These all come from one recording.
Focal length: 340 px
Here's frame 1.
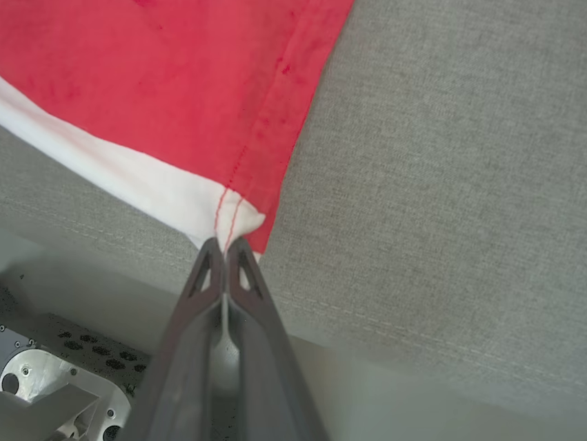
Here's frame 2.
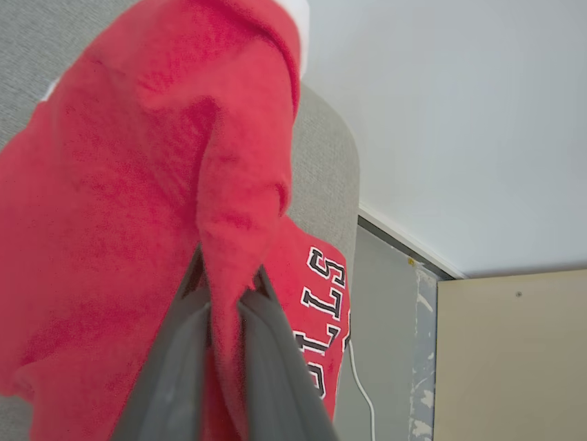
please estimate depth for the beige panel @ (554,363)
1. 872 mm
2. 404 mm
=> 1. 872 mm
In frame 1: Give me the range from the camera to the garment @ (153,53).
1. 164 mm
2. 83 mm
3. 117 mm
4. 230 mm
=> 1. 164 mm
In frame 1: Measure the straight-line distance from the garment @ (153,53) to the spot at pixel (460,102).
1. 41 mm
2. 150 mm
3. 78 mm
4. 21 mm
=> 2. 150 mm
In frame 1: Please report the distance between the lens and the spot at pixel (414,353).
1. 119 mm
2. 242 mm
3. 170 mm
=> 3. 170 mm
